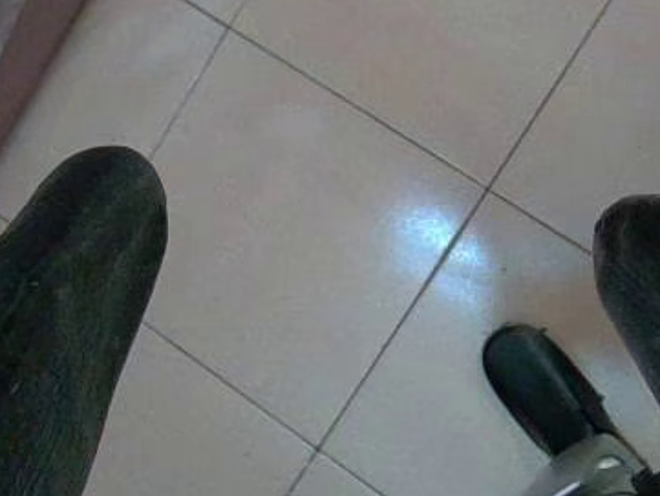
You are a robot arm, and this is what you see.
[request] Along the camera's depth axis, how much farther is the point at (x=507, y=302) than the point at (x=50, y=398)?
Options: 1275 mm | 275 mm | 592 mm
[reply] 592 mm
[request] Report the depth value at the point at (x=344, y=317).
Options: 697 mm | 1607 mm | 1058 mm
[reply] 697 mm
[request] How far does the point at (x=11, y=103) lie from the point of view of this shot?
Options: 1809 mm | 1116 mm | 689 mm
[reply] 689 mm
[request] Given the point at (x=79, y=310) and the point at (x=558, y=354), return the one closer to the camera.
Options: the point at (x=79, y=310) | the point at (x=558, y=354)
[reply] the point at (x=79, y=310)
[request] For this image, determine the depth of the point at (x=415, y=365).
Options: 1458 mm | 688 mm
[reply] 688 mm
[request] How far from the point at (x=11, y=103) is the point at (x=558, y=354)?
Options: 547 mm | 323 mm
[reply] 547 mm
